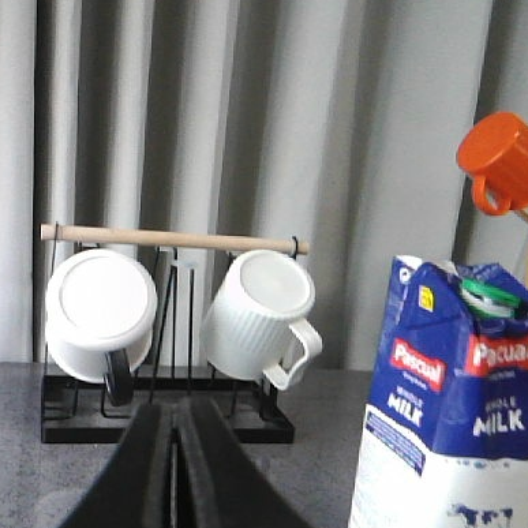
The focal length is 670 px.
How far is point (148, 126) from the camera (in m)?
0.733
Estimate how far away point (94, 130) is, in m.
0.725
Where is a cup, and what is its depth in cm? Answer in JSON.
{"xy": [262, 302], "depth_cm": 53.9}
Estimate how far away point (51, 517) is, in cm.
44.8
